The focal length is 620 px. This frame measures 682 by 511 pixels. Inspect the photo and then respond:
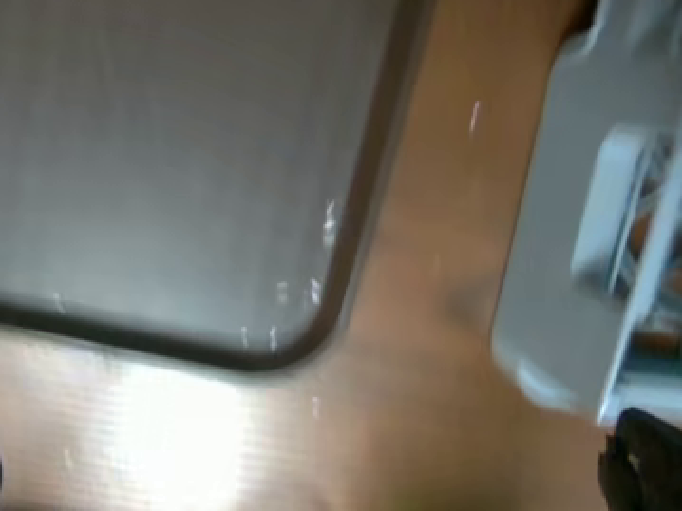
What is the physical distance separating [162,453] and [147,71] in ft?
0.68

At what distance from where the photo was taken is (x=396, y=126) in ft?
1.01

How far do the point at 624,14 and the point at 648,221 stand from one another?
8.8 cm

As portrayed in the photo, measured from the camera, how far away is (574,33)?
0.30m

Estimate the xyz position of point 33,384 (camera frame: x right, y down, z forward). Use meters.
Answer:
(-0.168, 0.070, 0.323)

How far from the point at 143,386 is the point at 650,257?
0.822 feet

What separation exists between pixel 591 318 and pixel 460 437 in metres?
0.13

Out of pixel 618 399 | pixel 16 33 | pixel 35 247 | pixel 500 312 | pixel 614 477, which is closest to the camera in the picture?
pixel 614 477

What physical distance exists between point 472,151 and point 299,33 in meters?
0.10

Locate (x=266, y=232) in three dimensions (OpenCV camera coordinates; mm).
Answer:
(-38, -12, 313)

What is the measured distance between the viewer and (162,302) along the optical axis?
0.32m

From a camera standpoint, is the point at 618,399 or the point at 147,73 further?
the point at 147,73

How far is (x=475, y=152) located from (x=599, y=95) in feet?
0.21

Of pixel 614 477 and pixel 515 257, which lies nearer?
pixel 614 477

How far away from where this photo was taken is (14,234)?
30.0cm

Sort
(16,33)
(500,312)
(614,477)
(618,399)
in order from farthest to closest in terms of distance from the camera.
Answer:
(500,312) > (16,33) > (618,399) > (614,477)

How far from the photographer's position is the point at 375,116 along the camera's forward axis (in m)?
0.30

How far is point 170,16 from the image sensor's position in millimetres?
281

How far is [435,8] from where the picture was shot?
29.4 centimetres

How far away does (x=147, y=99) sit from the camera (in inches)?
11.40

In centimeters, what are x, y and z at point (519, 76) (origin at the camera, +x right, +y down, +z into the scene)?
(8.7, -8.8, 30.8)

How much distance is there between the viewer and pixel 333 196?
0.31 meters

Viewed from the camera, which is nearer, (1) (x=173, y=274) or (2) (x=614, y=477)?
(2) (x=614, y=477)
